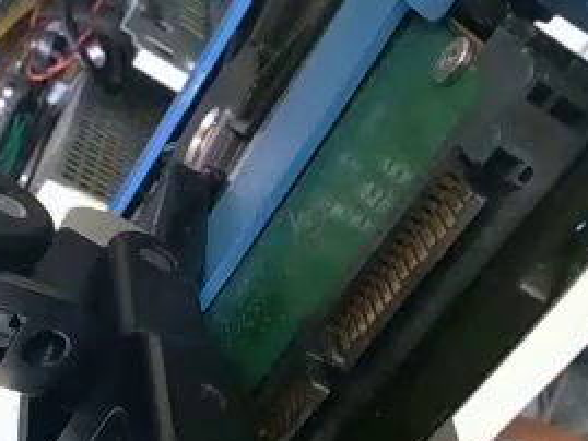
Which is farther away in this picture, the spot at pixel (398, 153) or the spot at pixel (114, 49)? the spot at pixel (114, 49)
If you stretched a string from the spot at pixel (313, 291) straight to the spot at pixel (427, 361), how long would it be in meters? 0.018 metres
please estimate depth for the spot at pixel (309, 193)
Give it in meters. 0.126 metres
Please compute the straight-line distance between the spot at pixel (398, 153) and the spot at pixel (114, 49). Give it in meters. 0.288 metres
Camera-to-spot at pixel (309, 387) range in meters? 0.111 metres
